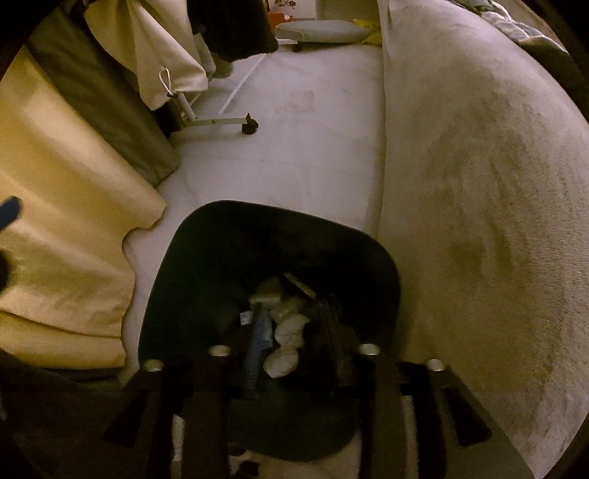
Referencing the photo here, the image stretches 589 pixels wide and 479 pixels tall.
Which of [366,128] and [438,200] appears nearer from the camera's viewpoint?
[438,200]

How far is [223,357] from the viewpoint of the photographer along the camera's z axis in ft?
0.234

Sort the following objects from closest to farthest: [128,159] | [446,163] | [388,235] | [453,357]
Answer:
[453,357]
[446,163]
[388,235]
[128,159]

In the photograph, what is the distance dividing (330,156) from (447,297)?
504 mm

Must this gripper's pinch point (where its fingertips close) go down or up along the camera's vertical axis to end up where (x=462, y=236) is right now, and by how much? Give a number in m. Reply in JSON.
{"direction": "up", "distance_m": 0.044}

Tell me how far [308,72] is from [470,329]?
3.117 feet

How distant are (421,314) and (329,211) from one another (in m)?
0.376

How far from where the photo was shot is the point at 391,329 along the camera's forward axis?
0.528 ft

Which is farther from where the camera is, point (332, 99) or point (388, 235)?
point (332, 99)

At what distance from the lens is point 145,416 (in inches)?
1.59

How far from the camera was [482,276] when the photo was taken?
9.6 cm

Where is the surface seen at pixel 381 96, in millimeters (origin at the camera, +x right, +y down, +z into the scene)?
(298, -524, 611)

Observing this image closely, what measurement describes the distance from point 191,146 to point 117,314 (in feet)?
1.802

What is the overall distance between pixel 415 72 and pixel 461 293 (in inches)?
14.86

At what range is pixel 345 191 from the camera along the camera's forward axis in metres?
0.510

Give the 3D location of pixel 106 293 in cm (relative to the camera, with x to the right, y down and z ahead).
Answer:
(-47.4, 11.4, 41.4)

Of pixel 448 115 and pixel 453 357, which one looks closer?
pixel 453 357

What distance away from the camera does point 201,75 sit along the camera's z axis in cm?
28.6

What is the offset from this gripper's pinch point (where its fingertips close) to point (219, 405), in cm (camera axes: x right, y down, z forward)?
(-2.2, 0.8, -7.9)

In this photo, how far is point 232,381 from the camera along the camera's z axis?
0.064 meters

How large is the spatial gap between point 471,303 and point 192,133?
81.5 cm

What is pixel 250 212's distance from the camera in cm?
20.9

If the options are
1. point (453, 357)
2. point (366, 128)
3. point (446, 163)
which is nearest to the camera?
point (453, 357)

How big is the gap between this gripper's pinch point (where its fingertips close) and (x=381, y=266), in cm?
8.8

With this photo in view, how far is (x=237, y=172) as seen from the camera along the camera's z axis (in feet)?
1.840

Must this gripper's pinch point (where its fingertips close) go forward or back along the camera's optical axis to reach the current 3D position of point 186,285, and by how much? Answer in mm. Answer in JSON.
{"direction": "forward", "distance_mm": 97}

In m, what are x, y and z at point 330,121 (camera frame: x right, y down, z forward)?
(0.106, -0.374, 0.588)
